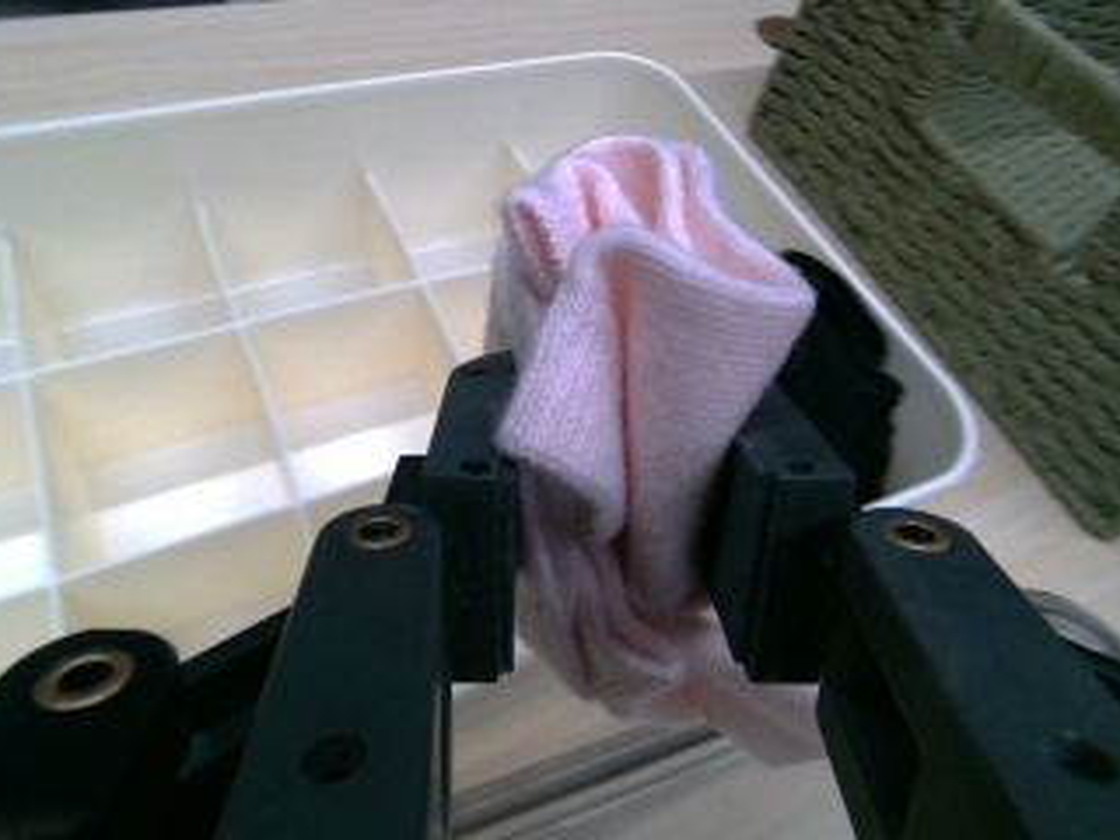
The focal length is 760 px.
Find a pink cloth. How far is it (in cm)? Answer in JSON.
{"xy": [649, 306], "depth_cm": 8.4}
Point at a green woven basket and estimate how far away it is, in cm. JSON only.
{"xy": [1034, 148], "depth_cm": 44.2}
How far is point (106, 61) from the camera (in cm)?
35.8
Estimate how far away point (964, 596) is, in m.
0.066
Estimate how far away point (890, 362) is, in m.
0.224
